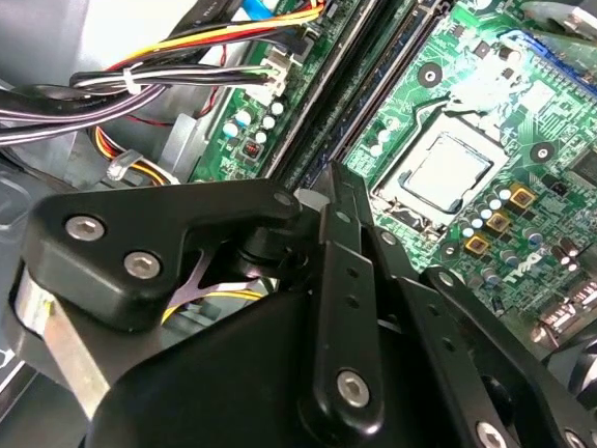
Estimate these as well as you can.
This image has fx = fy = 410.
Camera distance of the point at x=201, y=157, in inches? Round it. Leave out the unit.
9

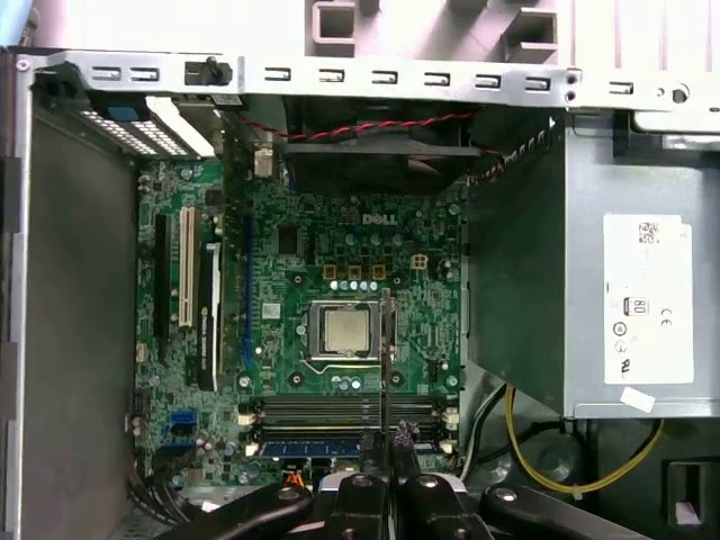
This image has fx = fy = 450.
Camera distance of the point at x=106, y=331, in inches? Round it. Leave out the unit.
12

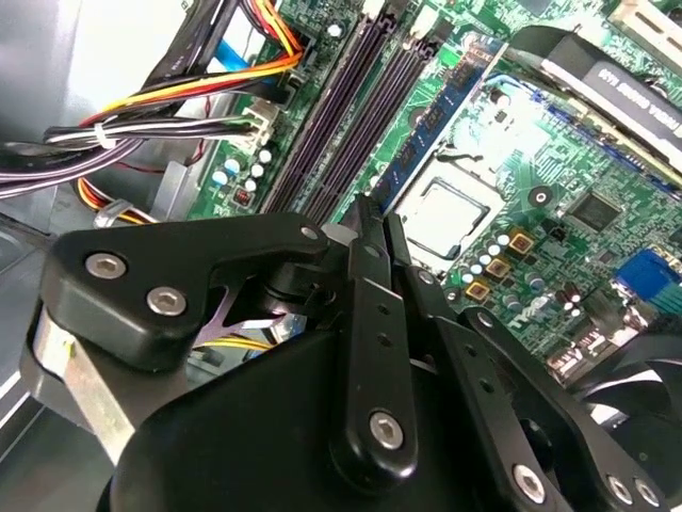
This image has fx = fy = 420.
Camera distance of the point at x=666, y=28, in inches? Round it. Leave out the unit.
6

